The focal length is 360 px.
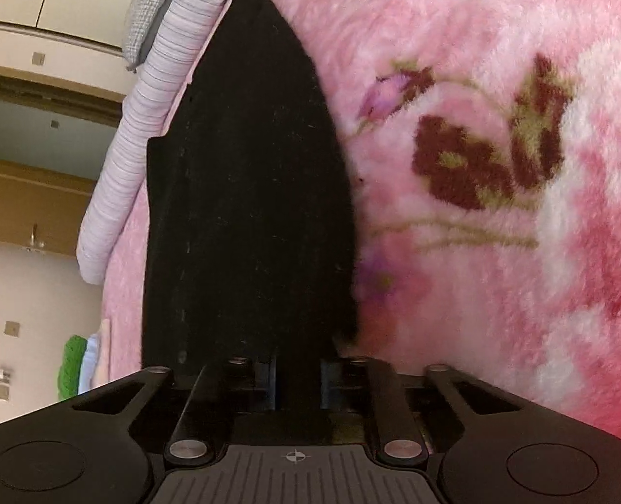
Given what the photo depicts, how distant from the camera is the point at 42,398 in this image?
1347 mm

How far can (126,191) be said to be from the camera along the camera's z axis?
2.984 feet

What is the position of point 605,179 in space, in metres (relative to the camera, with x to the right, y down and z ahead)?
(0.085, -0.021, 0.078)

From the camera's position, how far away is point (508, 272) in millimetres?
101

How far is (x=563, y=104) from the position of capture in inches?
3.53

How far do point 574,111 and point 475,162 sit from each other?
4.2 centimetres

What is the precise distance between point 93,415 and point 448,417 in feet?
0.246

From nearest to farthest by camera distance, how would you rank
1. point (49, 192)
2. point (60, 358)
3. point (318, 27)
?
point (318, 27), point (60, 358), point (49, 192)

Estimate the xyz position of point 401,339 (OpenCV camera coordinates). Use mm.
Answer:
(34, 33, 131)

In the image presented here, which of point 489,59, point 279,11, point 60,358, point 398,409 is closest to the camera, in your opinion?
point 398,409

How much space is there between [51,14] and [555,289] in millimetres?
2486

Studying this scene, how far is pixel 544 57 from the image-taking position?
0.313ft

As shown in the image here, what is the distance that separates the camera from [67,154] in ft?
10.049

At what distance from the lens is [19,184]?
1.899 meters

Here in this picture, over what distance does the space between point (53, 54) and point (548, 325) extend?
2.490m

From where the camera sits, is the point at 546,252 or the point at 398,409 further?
the point at 546,252

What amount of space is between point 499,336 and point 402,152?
0.087 meters

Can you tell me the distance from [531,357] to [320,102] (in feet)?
0.572

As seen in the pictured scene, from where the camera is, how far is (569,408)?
7.7 centimetres

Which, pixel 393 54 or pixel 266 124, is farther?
pixel 266 124

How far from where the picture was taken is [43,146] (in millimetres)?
2892

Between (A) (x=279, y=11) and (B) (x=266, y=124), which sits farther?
(A) (x=279, y=11)

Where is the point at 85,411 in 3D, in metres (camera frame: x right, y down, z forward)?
(-0.046, 0.033, 0.060)
